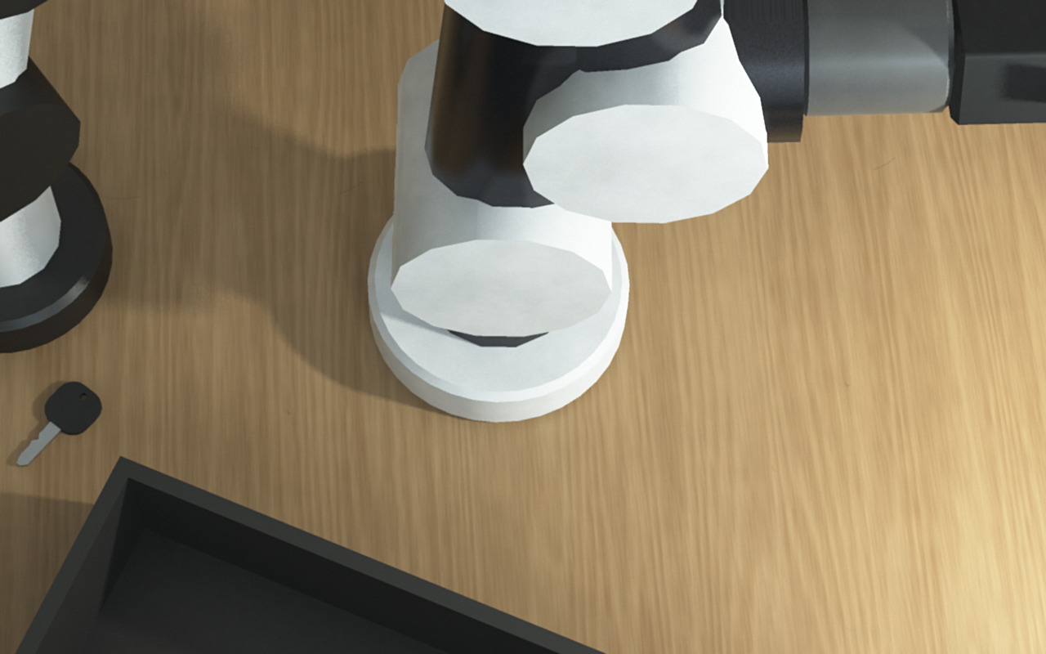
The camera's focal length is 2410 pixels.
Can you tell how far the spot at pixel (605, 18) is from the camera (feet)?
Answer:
3.2 feet
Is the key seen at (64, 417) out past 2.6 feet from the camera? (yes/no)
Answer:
Yes
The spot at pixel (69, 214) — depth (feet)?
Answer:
4.3 feet
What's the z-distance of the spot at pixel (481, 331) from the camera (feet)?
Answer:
4.0 feet
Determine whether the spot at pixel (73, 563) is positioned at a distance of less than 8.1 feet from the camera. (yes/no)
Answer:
Yes
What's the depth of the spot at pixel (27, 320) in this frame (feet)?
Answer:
4.2 feet
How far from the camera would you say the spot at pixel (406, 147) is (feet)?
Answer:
3.9 feet
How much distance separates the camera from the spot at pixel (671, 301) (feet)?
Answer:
4.4 feet
